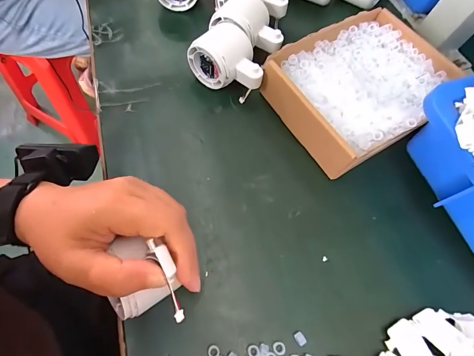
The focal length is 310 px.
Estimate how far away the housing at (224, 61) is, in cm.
34.7
